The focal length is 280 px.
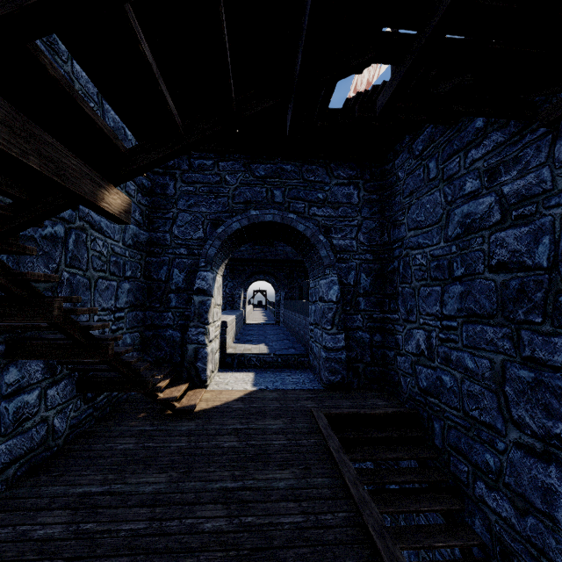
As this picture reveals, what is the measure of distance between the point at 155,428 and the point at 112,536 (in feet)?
7.08

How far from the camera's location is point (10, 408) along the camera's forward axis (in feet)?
10.4

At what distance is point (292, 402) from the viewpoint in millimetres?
5930

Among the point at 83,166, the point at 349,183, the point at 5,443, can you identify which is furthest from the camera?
the point at 349,183

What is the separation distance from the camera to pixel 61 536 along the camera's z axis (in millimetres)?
2518

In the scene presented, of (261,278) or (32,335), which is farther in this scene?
(261,278)

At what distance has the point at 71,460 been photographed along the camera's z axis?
369 cm

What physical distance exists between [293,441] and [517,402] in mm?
3017

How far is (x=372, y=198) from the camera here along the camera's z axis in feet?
24.1

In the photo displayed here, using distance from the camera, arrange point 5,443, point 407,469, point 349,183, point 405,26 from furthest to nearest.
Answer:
point 349,183 → point 407,469 → point 5,443 → point 405,26

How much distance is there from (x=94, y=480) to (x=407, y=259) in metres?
6.42

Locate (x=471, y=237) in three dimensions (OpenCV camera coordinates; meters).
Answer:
(2.93, -0.67, 4.34)

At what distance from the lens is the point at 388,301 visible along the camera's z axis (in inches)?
273

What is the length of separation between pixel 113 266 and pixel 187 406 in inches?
118

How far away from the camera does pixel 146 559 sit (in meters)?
2.31

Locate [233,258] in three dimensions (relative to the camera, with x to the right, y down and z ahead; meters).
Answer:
(-3.12, -1.46, 18.31)

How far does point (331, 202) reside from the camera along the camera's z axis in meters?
7.27

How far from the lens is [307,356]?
8.96 m

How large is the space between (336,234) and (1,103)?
6.66 m

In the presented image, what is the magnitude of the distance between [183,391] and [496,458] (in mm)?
5565

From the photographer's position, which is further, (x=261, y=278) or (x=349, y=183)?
(x=261, y=278)

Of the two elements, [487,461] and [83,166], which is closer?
[83,166]

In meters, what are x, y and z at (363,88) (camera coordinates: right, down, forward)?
(3.22, -7.55, 11.01)
